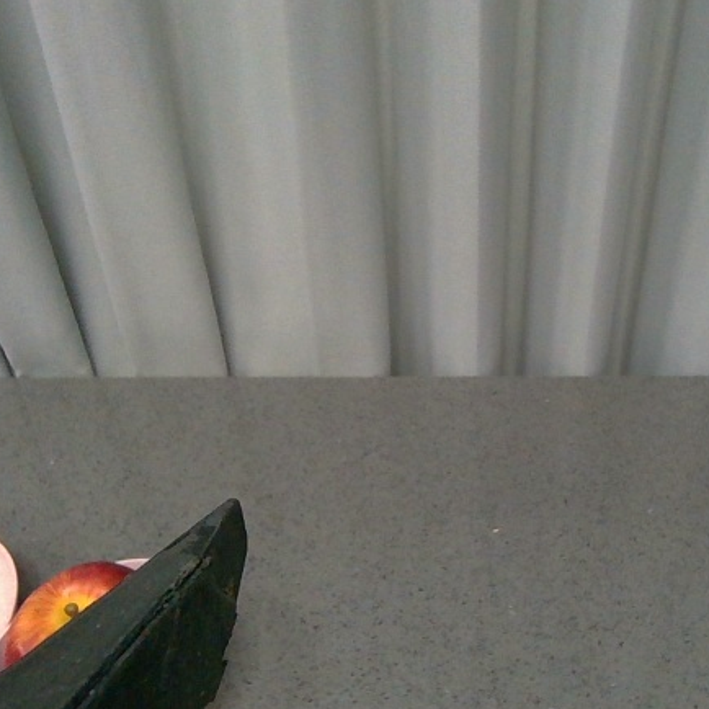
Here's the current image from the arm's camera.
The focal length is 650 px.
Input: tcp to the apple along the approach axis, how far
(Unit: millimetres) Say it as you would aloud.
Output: one hundred fifty-seven millimetres
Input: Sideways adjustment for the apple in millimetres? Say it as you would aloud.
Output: two hundred ten millimetres to the left
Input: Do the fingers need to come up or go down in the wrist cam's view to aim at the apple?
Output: down
